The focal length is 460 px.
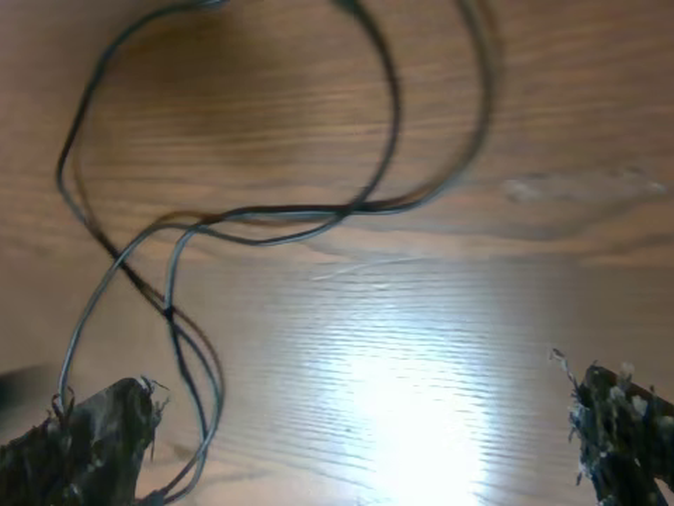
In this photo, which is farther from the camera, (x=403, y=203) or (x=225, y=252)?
(x=225, y=252)

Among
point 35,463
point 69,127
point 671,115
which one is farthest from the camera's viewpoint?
point 69,127

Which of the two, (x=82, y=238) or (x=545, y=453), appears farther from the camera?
(x=82, y=238)

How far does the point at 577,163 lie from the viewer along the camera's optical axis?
0.251 m

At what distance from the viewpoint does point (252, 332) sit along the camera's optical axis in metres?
0.348

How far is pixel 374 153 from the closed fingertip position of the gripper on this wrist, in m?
0.217

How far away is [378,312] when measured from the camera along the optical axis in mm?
311

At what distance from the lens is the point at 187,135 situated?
32.9 cm

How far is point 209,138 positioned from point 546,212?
228mm

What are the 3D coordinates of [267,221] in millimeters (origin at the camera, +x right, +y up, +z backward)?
(-49, 22, -323)

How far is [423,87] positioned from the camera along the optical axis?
269 mm

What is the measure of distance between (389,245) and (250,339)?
0.134m

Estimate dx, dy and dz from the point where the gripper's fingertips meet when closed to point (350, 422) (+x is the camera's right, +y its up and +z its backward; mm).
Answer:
(8, -91, -243)

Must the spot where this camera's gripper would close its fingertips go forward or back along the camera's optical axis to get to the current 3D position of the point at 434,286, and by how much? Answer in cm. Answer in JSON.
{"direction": "forward", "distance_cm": 19.8}

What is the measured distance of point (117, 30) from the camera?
32.9cm

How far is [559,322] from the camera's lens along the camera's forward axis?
0.273 meters

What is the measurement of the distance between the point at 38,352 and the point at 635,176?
0.502 m

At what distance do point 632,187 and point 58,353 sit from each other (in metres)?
0.475

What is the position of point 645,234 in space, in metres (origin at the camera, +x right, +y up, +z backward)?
(0.172, 0.011, -0.247)

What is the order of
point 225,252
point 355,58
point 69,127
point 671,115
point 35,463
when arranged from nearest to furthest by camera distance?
point 35,463
point 671,115
point 355,58
point 225,252
point 69,127

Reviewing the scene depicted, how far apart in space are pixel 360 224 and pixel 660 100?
0.180 metres

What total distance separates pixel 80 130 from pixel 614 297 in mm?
395

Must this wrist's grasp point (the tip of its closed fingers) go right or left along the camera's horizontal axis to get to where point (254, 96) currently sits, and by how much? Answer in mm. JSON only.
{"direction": "left", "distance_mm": 57}

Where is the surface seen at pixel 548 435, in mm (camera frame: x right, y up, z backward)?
(137, -118, -290)

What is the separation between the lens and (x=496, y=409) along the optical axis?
0.298 metres

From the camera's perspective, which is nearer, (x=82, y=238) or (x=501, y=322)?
(x=501, y=322)

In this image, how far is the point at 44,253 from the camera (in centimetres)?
40.2
